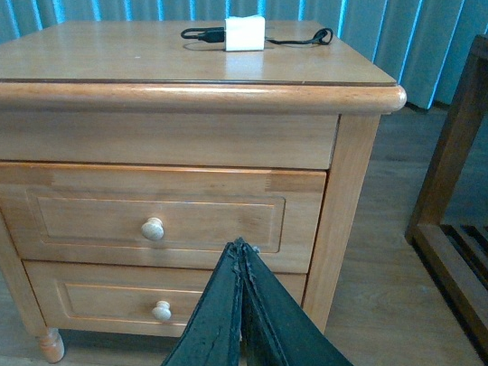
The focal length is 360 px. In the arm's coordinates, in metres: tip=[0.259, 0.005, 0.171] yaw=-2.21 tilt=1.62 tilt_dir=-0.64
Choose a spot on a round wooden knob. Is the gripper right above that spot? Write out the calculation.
Round wooden knob: at (154, 231)
Spot straight below the gripper: below the picture
Offset right in the picture ≈ -0.066 m
Offset up in the picture ≈ 0.250 m
Picture right, in the arm's axes = (cos(yaw), sin(yaw)) = (cos(-2.21), sin(-2.21)) = (-0.597, -0.803)
Picture up, in the arm's axes = (-sin(yaw), cos(yaw)) = (0.803, -0.597)
Move = offset right × picture right + offset up × picture up = -0.066 × (-0.597, -0.803) + 0.250 × (0.803, -0.597) = (0.240, -0.096) m
Target = tip + move = (0.259, 0.005) + (0.240, -0.096) = (0.499, -0.091) m
Distance to move = √(0.240² + (-0.096)²) = 0.258 m
Lined up (within 0.02 m)? 0.258 ≥ 0.02, so no
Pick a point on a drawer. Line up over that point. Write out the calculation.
Drawer: at (77, 213)
Spot straight below the gripper: below the picture
Offset right in the picture ≈ -0.159 m
Offset up in the picture ≈ 0.273 m
Picture right, in the arm's axes = (cos(yaw), sin(yaw)) = (cos(-2.21), sin(-2.21)) = (-0.597, -0.803)
Picture up, in the arm's axes = (-sin(yaw), cos(yaw)) = (0.803, -0.597)
Move = offset right × picture right + offset up × picture up = -0.159 × (-0.597, -0.803) + 0.273 × (0.803, -0.597) = (0.314, -0.035) m
Target = tip + move = (0.259, 0.005) + (0.314, -0.035) = (0.573, -0.030) m
Distance to move = √(0.314² + (-0.035)²) = 0.316 m
Lined up already (within 0.02 m)? 0.316 ≥ 0.02, so no
